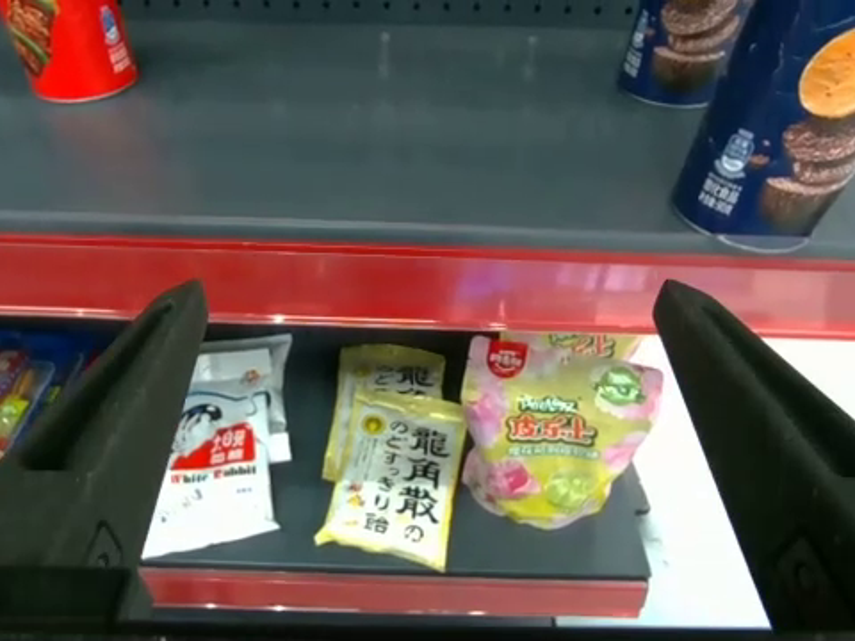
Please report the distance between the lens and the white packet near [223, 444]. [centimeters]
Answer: 62.8
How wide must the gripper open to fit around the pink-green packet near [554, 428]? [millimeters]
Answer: 163
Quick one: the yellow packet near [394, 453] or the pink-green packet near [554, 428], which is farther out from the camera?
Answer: yellow packet
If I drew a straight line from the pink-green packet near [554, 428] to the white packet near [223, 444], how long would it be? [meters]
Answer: 0.342
